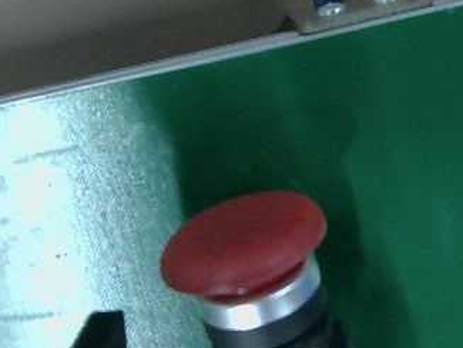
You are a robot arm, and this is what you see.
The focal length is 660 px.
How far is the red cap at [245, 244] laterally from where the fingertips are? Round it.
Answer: About 0.02 m left.
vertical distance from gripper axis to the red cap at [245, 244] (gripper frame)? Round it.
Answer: Looks like 0.02 m up.
